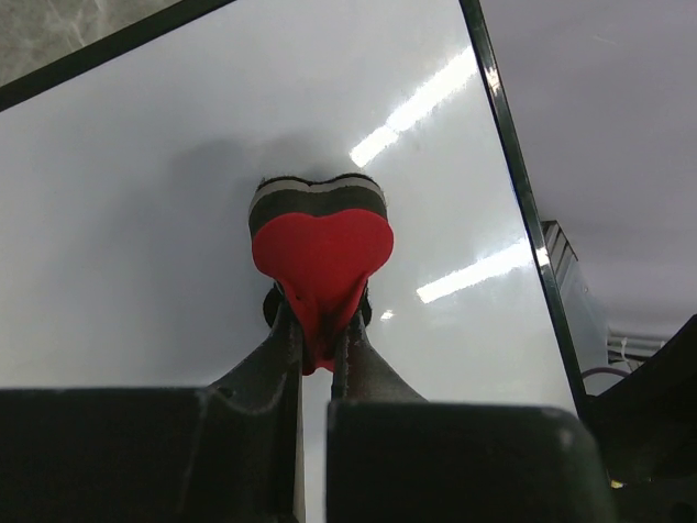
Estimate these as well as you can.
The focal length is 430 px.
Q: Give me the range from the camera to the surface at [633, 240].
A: The distance between the lens and the surface at [633, 240] is 59.0 centimetres.
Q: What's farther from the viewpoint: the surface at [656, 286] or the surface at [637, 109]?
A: Of the pair the surface at [656, 286] and the surface at [637, 109], the one farther out is the surface at [656, 286].
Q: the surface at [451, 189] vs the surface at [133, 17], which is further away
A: Between the surface at [451, 189] and the surface at [133, 17], the object deeper in the scene is the surface at [133, 17].
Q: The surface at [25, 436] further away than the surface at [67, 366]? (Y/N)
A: N
